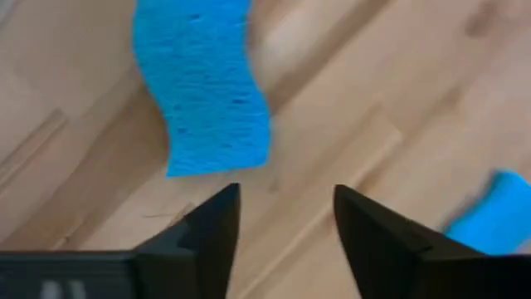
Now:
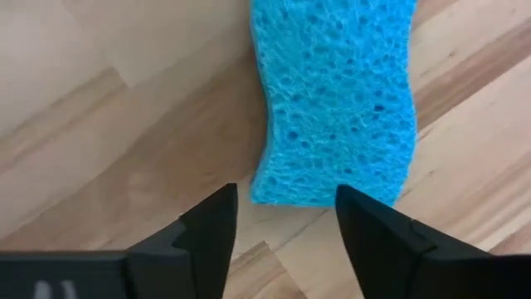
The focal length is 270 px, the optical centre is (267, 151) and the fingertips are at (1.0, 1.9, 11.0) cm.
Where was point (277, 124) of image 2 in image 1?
[170, 126]
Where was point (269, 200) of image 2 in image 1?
[177, 174]
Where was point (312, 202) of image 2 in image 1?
[206, 170]
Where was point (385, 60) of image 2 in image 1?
[232, 70]
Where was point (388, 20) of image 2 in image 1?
[228, 46]
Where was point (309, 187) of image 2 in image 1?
[202, 160]
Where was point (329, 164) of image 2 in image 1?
[212, 143]
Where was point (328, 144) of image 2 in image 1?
[207, 132]
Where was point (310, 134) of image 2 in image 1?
[193, 127]
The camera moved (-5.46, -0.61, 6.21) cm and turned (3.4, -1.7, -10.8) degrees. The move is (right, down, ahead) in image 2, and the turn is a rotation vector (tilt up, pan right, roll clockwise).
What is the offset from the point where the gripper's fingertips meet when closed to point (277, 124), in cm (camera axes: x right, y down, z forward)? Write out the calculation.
Match in image 1: (170, 126)
Lens distortion: small
Corrected for the turn = (170, 126) rotated by (-3.4, 1.7, 10.8) degrees = (184, 125)
Disparity in x = 184 - 277 = -93 px
Pixels from centre = 184 - 267 = -83 px
Depth = (focal length * move right - pixels from centre * move ahead) / disparity = (270 * (-5.46) - (-83) * 6.21) / (-93) = (-1474.2 - (-515.43)) / (-93) = -958.77 / (-93) = 10.3 cm
Right of the camera = (x - centre x) * depth / focal length = (277 - 267) * 10.3 / 270 = 0.4 cm
Down from the camera = (y - centre y) * depth / focal length = (124 - 151) * 10.3 / 270 = -1.0 cm
From the fingertips = (right, down, depth) - fingertips = (0.4, -1.0, 10.3) - (1.0, 1.9, 11.0) = (-0.6, -2.9, -0.7) cm
Between the fingers? no
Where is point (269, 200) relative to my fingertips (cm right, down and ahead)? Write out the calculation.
Match in image 1: (177, 174)
Lens distortion: small
Corrected for the turn = (177, 174) rotated by (-3.4, 1.7, 10.8) degrees = (181, 173)
Disparity in x = 181 - 269 = -88 px
Pixels from centre = 181 - 267 = -86 px
Depth = (focal length * move right - pixels from centre * move ahead) / disparity = (270 * (-5.46) - (-86) * 6.21) / (-88) = (-1474.2 - (-534.06)) / (-88) = -940.14 / (-88) = 10.7 cm
Right of the camera = (x - centre x) * depth / focal length = (269 - 267) * 10.7 / 270 = 0.1 cm
Down from the camera = (y - centre y) * depth / focal length = (200 - 151) * 10.7 / 270 = 1.9 cm
From the fingertips = (right, down, depth) - fingertips = (0.1, 1.9, 10.7) - (1.0, 1.9, 11.0) = (-0.9, 0.0, -0.3) cm
Between the fingers? yes
